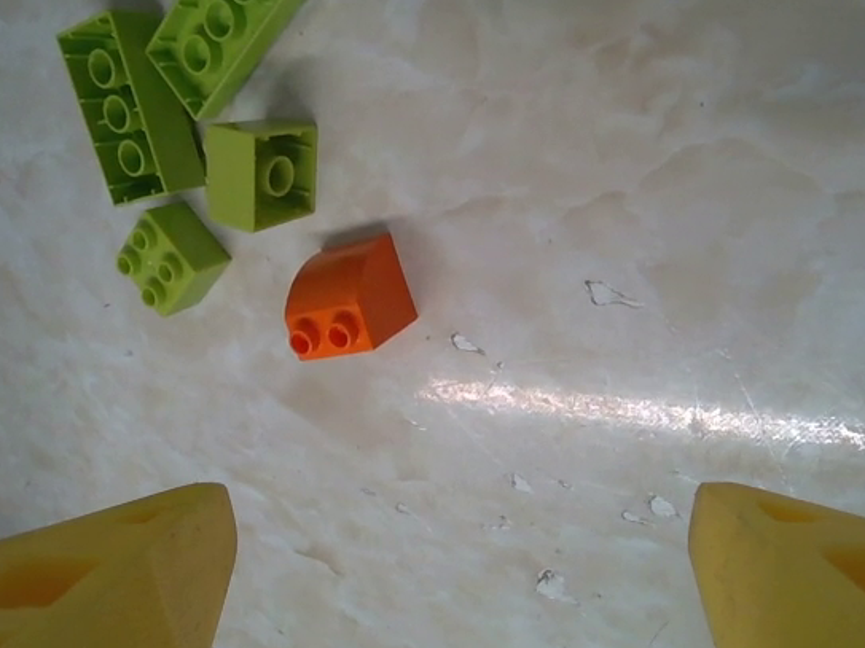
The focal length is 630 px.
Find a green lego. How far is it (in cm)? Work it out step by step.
Location: (137, 123)
Opposite edges: (104, 13), (159, 193)
Size in the image = sqrt((159 - 104)^2 + (193 - 13)^2) = 188 px
Physical size ≈ 6.3 cm
Distance = focal length * physical size / size in the image = 630 * 6.3 / 188 = 21.1 cm
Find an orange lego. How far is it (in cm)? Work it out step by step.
Location: (351, 301)
Opposite edges: (286, 317), (407, 284)
Size in the image = sqrt((407 - 286)^2 + (317 - 284)^2) = 125 px
Physical size ≈ 4.1 cm
Distance = focal length * physical size / size in the image = 630 * 4.1 / 125 = 20.7 cm
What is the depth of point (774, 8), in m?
0.148
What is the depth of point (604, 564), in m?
0.215
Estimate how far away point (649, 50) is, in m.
0.162
